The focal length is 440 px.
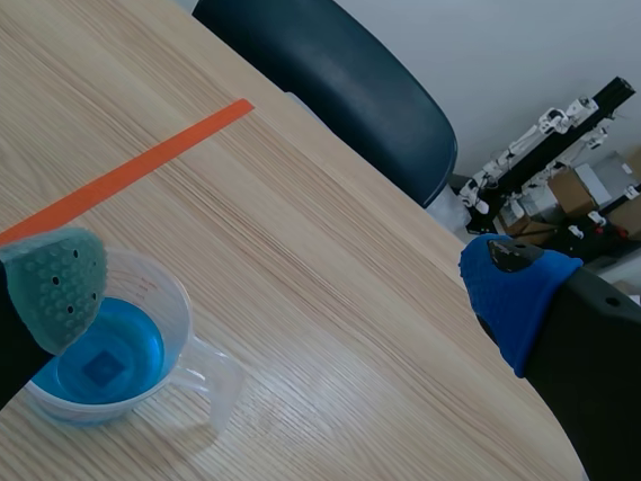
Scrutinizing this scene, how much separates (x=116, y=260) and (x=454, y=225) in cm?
157.6

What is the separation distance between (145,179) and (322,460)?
283 mm

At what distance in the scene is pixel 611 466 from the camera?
0.241 ft

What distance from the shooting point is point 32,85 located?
15.67 inches

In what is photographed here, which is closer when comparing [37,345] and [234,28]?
[37,345]

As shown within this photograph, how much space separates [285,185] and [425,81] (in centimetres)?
110.6

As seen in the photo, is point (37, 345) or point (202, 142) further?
point (202, 142)

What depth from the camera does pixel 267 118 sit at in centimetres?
52.5

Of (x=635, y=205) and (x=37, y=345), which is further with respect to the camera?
(x=635, y=205)

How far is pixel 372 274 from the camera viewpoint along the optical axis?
0.468 metres

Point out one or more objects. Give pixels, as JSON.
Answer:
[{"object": "blue beaker", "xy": [106, 358]}]

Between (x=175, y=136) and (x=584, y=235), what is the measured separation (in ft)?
5.799

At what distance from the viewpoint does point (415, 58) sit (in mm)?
1339

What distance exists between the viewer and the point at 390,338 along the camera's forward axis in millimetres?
434

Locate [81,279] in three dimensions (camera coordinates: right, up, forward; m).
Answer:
(-0.055, -0.009, 0.101)

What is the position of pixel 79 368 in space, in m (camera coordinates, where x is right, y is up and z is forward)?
(-0.155, -0.083, 0.284)

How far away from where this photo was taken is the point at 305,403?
1.174 feet

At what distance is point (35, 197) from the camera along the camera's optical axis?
0.345 metres
